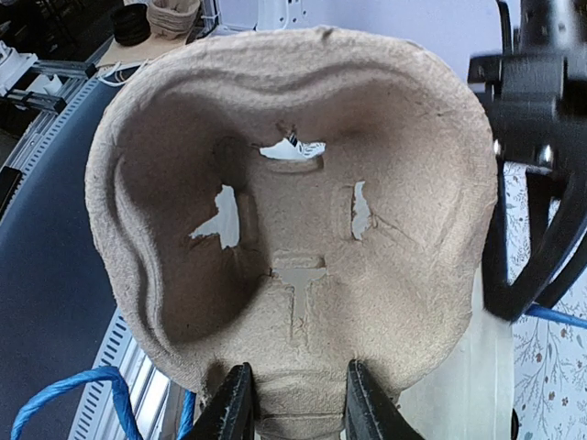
Q1. Need the closer of the point at (304, 217) and the point at (303, 109) to the camera.
A1. point at (303, 109)

Q2. Need the closer of the point at (141, 413) and the point at (265, 242) to the camera.
A2. point at (265, 242)

Q3. Need the closer of the point at (283, 263) and the point at (223, 371) to the camera.
A3. point at (223, 371)

Q4. Guess how far the point at (508, 141) is from the lens. Answer in centimeters.
A4. 9.2

Q5. How far does the point at (508, 141) sit from the point at (265, 242)? Answer in centimeters.
A5. 9.7

